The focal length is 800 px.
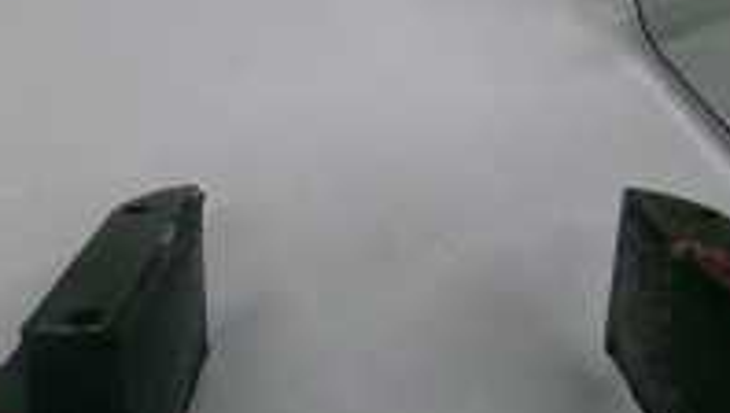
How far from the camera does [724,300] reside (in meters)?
0.075

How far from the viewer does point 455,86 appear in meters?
0.138

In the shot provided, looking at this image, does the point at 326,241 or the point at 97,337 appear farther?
the point at 326,241

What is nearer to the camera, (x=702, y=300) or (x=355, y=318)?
(x=702, y=300)

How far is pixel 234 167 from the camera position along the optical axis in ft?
0.414

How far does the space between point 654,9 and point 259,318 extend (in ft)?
0.301

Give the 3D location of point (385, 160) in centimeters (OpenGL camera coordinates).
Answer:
(0.3, 0.7, -12.9)

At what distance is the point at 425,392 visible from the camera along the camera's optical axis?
110mm

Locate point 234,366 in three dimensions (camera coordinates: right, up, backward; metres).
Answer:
(-0.018, -0.022, -0.109)

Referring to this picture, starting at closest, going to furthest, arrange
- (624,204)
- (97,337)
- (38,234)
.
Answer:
(97,337) < (624,204) < (38,234)

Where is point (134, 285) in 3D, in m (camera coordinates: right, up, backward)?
(-0.021, -0.007, -0.071)

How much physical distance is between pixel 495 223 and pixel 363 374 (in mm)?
32

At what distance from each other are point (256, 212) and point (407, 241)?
0.93 inches

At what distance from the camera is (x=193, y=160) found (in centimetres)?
12.7

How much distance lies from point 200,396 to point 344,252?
3.0cm

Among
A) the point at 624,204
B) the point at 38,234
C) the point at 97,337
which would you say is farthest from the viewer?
the point at 38,234

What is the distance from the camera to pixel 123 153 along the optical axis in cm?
12.6

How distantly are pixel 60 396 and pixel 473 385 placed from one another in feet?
0.203

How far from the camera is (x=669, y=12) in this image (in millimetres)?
148

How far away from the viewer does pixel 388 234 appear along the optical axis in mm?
122

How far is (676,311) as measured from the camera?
84 millimetres

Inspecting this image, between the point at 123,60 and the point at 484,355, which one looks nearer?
the point at 484,355
